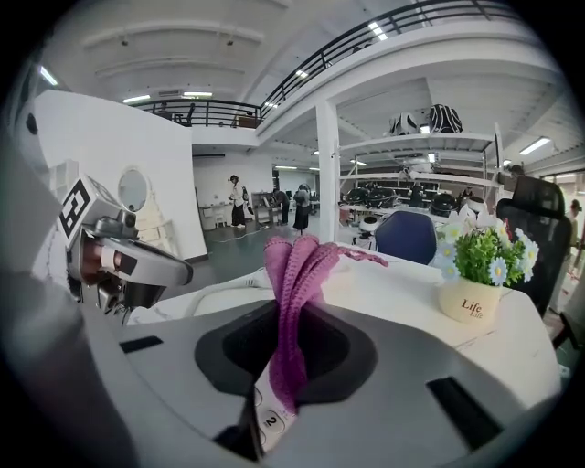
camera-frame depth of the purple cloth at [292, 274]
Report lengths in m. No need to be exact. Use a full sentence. The purple cloth at [292, 274] is at a depth of 0.09 meters.
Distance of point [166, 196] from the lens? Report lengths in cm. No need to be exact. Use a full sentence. From the lens, point [166, 196] is about 151 centimeters away.
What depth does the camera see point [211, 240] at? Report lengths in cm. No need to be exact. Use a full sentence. In camera coordinates, point [211, 240] has a depth of 304 centimeters.
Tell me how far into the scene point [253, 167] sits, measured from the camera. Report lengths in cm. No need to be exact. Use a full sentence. Point [253, 167] appears at a camera distance of 457 centimeters.
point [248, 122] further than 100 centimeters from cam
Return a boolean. true
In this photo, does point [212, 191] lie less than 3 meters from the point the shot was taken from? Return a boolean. false
